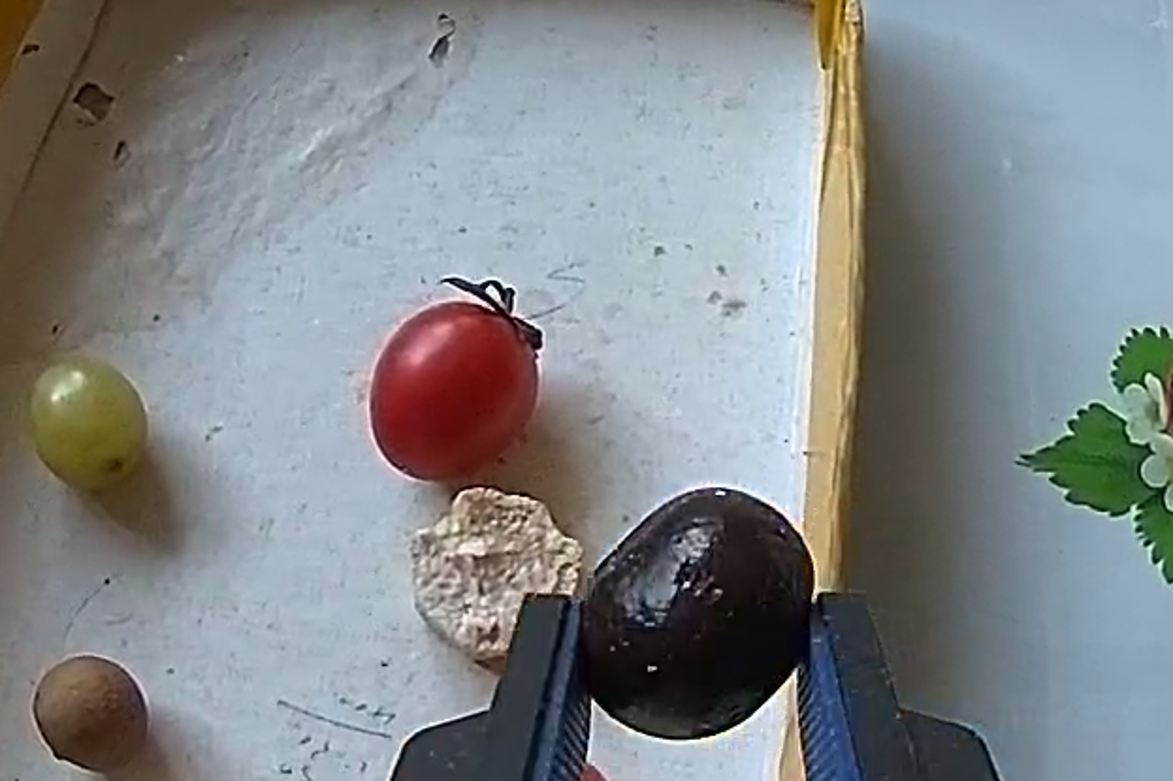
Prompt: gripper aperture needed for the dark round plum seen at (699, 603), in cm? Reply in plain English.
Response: The physical width of the dark round plum seen at (699, 603) comes out to 2.7 cm.

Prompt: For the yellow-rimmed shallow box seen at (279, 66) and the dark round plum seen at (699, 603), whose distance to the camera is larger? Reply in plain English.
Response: Of the yellow-rimmed shallow box seen at (279, 66) and the dark round plum seen at (699, 603), the one sitting further away is the yellow-rimmed shallow box.

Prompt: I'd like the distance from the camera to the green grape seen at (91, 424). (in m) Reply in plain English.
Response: The depth of the green grape seen at (91, 424) is 0.200 m.

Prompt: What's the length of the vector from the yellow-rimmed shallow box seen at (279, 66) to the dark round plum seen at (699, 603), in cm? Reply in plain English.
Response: The Euclidean distance from the yellow-rimmed shallow box seen at (279, 66) to the dark round plum seen at (699, 603) measures 19.4 cm.

